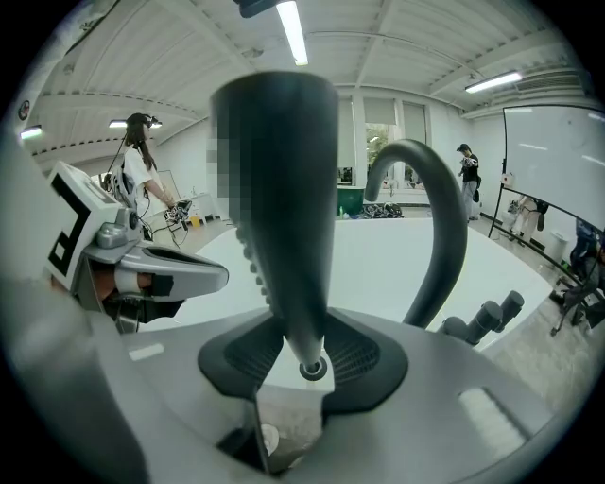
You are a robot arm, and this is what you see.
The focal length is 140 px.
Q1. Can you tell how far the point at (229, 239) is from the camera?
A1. Approx. 0.77 meters.

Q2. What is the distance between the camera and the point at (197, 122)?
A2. Approx. 2.52 meters.

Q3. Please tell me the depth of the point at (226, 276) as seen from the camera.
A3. Approx. 0.14 meters.

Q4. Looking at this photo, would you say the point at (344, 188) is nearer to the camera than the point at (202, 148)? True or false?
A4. True.

